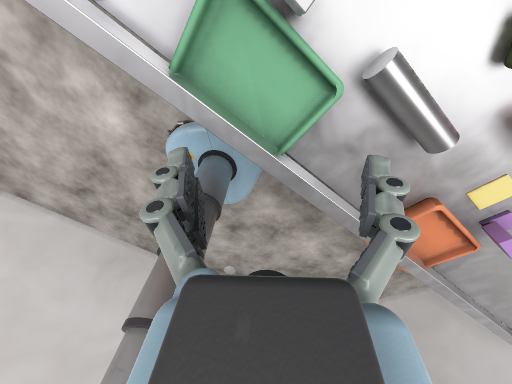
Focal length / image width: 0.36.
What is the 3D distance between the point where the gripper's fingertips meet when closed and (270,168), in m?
0.114

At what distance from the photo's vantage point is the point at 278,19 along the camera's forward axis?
6.91 inches

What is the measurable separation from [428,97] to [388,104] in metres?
0.035

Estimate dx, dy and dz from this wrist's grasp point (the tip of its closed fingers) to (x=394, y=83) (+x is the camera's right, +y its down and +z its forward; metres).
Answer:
(0.119, -0.088, 0.048)

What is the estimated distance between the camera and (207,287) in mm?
35

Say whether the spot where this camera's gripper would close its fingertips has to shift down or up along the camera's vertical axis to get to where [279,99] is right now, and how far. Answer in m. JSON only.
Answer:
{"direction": "up", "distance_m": 0.092}

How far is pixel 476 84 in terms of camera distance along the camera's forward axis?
0.216m

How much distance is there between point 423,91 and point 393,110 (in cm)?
2.8

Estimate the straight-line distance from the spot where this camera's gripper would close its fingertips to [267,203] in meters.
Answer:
1.360

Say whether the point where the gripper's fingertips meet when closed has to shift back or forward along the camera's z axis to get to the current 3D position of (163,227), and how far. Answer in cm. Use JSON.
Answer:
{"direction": "back", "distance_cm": 6.2}

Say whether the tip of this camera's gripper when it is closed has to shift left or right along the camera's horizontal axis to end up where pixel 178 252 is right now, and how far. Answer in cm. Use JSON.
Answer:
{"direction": "left", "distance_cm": 4.2}

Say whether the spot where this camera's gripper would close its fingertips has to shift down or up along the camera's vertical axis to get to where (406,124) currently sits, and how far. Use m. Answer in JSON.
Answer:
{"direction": "up", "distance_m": 0.060}

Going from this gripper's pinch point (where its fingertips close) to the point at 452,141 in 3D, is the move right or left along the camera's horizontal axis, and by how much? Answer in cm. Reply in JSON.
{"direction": "right", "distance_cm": 20.6}

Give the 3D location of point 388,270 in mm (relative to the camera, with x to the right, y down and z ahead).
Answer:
(51, 30, 77)

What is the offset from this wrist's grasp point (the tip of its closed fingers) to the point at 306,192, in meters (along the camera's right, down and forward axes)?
(0.056, 0.017, 0.134)

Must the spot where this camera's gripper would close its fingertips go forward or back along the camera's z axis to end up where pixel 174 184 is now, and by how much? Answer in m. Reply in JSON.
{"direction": "back", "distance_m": 0.041}

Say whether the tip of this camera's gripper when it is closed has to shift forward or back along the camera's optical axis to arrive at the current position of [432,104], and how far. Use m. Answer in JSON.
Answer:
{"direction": "forward", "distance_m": 0.061}

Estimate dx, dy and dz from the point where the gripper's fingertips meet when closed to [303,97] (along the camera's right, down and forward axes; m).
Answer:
(0.040, -0.093, 0.086)

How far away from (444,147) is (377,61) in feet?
0.415

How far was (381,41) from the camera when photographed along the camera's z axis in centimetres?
19.9
